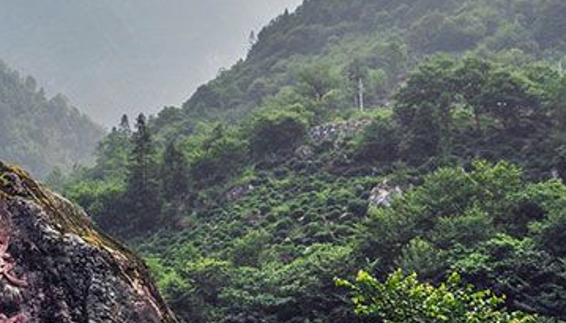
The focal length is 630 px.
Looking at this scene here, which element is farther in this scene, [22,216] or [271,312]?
[271,312]

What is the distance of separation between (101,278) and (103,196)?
69.0 feet

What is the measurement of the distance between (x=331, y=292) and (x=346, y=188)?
1268cm

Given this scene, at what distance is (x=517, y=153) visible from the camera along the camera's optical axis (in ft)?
98.3

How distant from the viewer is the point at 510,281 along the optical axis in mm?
15775

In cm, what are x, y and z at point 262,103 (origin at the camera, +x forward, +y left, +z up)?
(5366, 182, 492)

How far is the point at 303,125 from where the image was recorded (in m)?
37.5

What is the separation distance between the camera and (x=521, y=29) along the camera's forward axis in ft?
197

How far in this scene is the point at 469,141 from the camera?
31.8 m

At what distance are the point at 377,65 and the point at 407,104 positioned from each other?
26166 millimetres

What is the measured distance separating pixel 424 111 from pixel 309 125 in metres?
8.97

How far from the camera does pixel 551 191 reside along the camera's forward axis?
1959 centimetres

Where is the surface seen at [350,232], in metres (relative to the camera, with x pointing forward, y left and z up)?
(25.19, -2.63, -2.81)

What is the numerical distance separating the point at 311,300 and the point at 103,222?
1863 centimetres

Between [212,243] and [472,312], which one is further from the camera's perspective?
[212,243]

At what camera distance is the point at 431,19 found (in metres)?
66.5

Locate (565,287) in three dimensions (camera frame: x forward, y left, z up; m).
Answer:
(15.59, -6.66, -3.01)

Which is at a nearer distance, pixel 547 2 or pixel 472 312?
pixel 472 312

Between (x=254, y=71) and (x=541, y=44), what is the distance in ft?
91.6

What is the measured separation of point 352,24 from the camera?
246 feet

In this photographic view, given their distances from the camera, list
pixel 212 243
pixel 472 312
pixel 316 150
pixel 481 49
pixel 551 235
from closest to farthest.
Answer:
pixel 472 312, pixel 551 235, pixel 212 243, pixel 316 150, pixel 481 49

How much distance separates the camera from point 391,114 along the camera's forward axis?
35.2 m

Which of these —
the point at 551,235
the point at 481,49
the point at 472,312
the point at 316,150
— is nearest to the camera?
the point at 472,312
